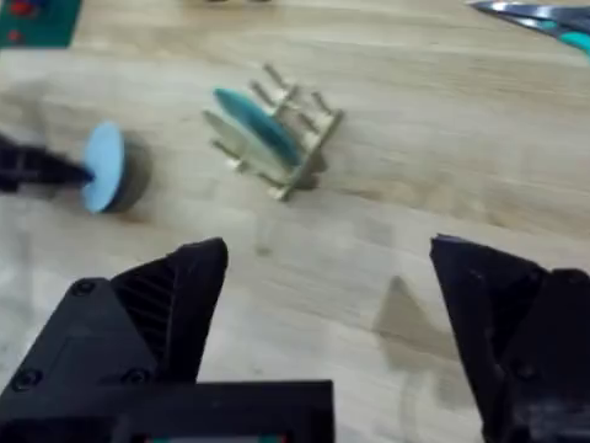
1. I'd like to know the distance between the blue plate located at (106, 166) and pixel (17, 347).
~259 millimeters
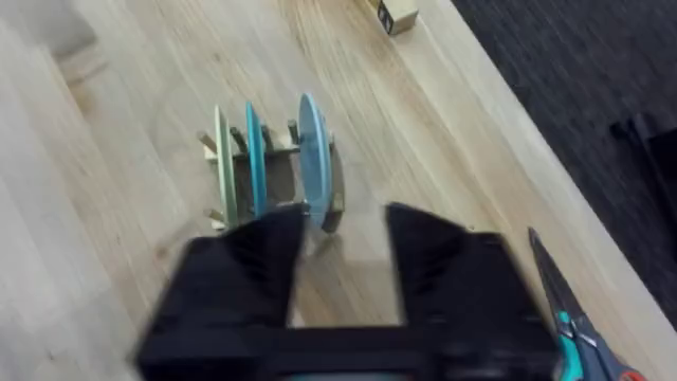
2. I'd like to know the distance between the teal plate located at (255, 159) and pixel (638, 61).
~1709 millimeters
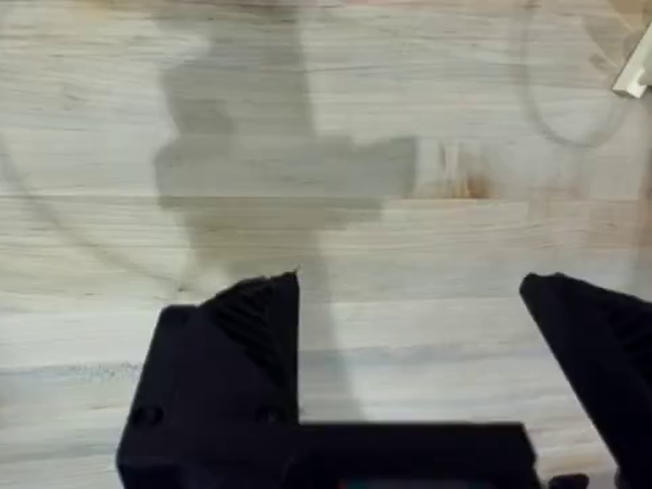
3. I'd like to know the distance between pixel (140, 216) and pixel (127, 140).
~55 millimeters
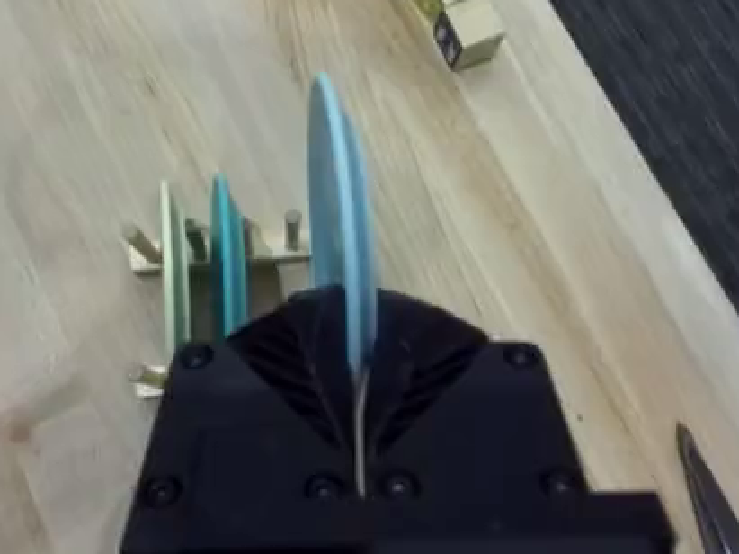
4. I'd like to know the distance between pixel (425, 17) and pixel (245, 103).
~130 millimeters
